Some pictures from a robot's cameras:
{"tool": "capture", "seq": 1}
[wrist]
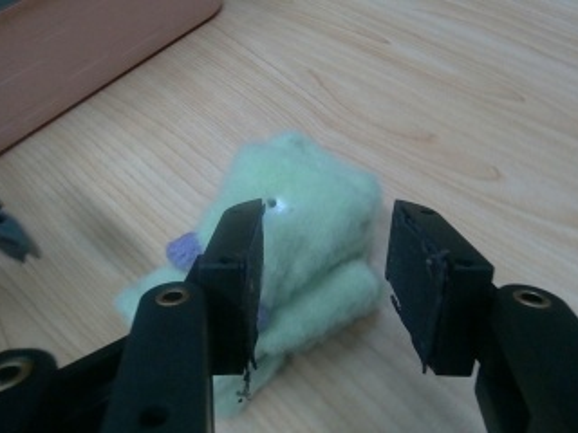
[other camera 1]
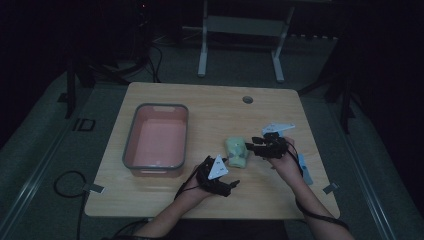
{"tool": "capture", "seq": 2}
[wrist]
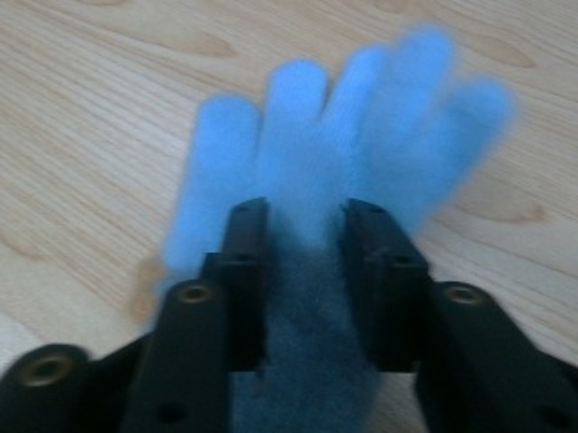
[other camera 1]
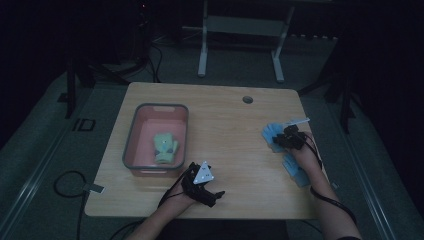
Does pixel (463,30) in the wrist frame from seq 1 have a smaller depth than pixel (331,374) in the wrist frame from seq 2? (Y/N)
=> N
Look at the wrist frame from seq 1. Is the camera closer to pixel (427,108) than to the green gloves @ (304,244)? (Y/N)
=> N
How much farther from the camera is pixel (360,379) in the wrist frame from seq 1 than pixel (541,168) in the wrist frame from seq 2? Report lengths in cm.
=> 3.1 cm
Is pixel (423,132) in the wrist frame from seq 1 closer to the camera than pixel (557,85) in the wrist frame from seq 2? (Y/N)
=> N
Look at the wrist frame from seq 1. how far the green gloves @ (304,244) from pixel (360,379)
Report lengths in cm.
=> ~6.5 cm
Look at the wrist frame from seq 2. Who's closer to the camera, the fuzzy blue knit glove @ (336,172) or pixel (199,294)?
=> Pixel (199,294)
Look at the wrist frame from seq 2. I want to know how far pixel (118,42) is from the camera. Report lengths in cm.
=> ~14.1 cm
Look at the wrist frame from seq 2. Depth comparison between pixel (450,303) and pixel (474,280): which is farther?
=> Pixel (474,280)
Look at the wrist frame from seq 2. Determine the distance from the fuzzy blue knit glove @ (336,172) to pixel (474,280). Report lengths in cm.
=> ~5.2 cm
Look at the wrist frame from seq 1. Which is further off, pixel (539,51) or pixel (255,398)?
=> Pixel (539,51)
